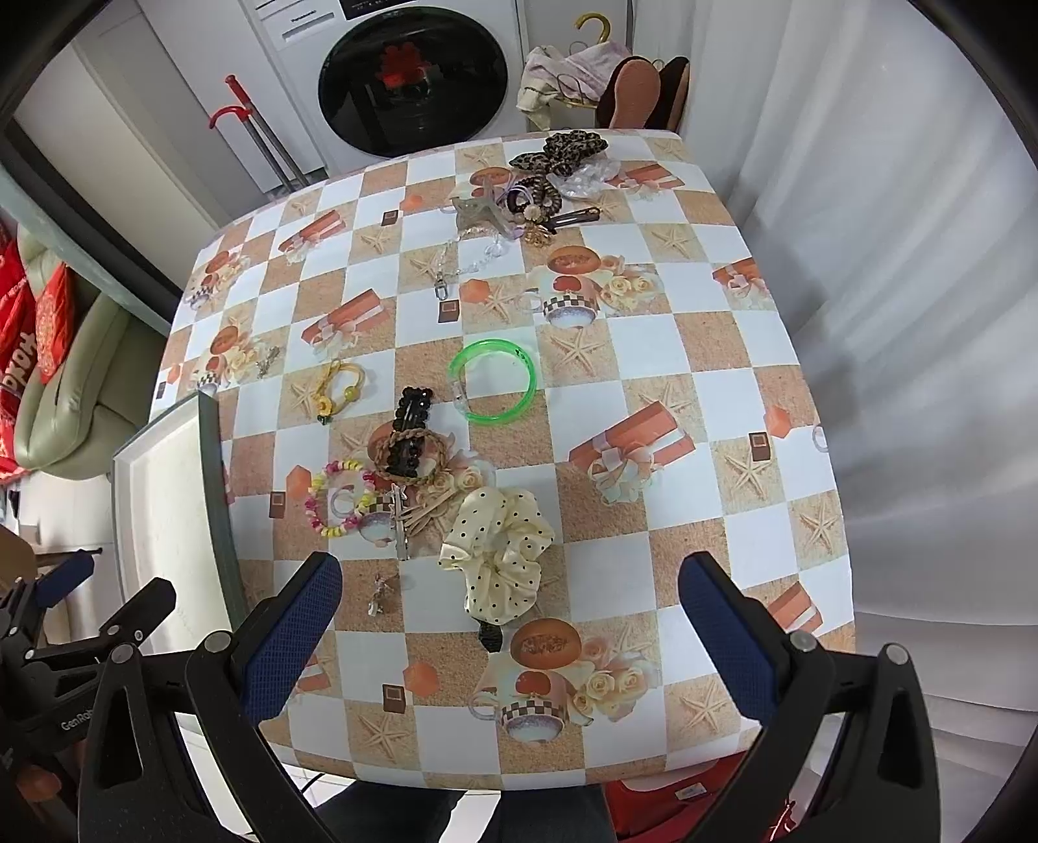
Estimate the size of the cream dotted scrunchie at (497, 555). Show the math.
Physical span ~ 9.6 cm
Opposite edges: (475, 619), (513, 487)
Span in the image = sqrt((513 - 475)**2 + (619 - 487)**2) = 137 px
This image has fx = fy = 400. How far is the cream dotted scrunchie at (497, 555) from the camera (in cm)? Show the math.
Depth = focal length * physical span / span in the image = 400 * 9.6 / 137 = 28.0 cm
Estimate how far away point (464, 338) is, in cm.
35.5
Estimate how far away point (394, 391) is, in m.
0.348
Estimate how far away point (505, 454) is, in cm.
32.1
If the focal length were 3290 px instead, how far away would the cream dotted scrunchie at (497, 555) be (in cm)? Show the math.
Depth = focal length * physical span / span in the image = 3290 * 9.6 / 137 = 230.5 cm
